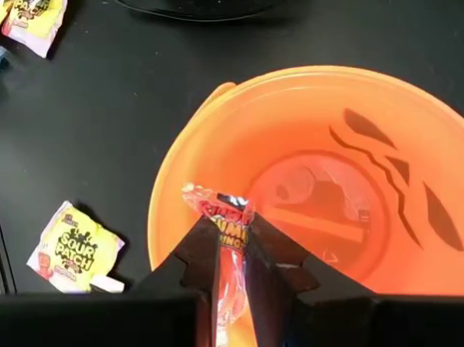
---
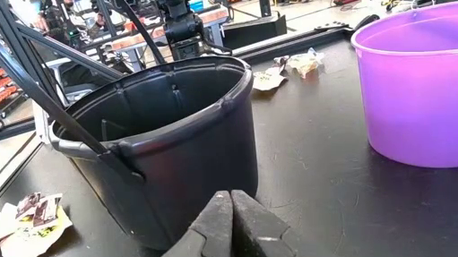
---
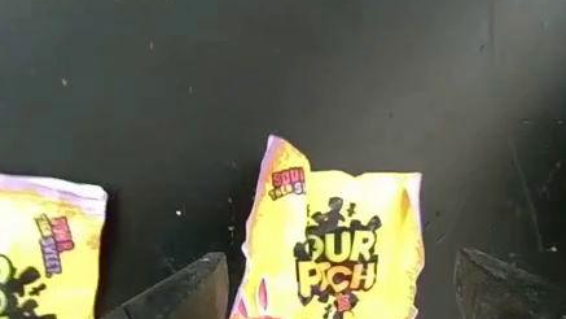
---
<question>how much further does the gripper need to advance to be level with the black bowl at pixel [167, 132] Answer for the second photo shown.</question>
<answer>7.5 centimeters</answer>
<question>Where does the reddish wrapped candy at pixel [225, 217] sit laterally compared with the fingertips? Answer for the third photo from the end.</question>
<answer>0.3 centimeters left</answer>
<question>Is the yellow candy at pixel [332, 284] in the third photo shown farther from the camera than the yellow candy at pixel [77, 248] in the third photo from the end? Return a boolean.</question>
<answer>false</answer>
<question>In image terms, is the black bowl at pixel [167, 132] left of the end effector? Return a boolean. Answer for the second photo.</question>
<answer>true</answer>
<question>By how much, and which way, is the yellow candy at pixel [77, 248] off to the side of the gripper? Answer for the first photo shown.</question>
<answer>12.1 centimeters left</answer>
